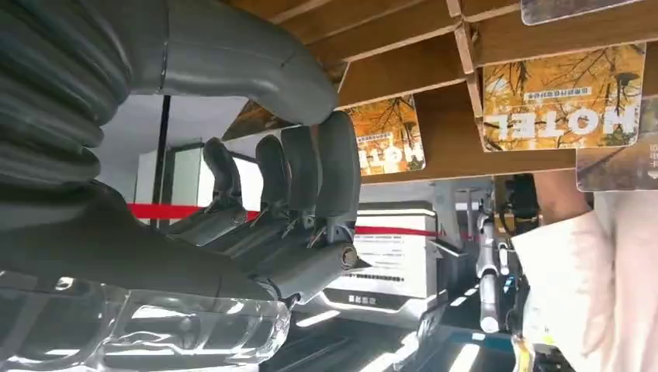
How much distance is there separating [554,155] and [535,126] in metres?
0.028

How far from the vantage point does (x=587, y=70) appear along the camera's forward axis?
13.0 centimetres

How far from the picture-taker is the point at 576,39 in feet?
0.394

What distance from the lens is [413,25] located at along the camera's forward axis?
0.404 feet

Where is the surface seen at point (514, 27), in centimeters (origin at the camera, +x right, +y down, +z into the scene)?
(7.1, -6.2, 12.8)

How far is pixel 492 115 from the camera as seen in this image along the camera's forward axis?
0.482ft

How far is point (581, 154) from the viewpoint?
5.96 inches

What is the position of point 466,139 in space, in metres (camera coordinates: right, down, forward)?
(0.075, -0.027, 0.182)

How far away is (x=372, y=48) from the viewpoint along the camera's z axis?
0.131 m

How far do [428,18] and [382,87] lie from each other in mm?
42

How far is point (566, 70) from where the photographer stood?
0.132 meters

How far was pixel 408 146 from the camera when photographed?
187mm

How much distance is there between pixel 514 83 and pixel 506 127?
19mm

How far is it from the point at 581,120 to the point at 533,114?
1.7 centimetres

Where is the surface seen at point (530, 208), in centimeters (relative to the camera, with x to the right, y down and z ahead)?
(110.1, 10.7, 182.9)

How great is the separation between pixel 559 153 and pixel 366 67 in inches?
3.96

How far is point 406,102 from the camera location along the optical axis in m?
0.177

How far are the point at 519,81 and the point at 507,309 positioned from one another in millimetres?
1986
